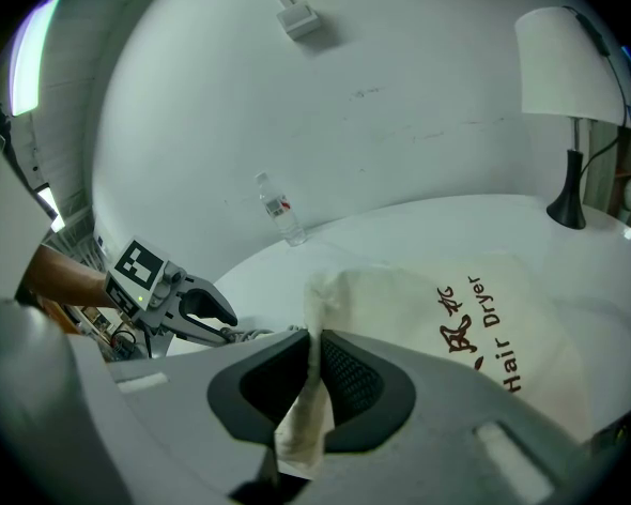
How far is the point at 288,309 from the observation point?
0.286 metres

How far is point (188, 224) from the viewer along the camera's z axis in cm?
70.8

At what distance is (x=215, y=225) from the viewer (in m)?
0.660

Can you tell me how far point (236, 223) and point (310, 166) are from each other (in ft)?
1.258

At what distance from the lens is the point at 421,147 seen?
32.3 cm

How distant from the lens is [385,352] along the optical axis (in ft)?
0.234

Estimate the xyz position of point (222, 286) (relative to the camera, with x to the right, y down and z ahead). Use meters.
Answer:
(-0.303, 0.111, 0.484)

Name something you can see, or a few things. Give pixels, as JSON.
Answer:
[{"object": "bag", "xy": [448, 301]}]

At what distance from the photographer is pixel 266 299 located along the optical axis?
0.338m

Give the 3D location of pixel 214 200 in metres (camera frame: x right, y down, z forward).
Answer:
(-0.412, -0.211, 0.581)

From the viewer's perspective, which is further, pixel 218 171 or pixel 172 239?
pixel 172 239

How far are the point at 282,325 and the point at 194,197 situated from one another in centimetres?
69.4

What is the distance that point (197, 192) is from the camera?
0.577 metres

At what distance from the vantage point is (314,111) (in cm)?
33.8

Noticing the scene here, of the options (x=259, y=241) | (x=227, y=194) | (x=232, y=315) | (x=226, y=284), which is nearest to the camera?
(x=232, y=315)

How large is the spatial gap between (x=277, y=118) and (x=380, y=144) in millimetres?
287

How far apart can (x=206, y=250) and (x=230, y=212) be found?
1.168 feet

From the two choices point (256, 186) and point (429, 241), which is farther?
point (256, 186)
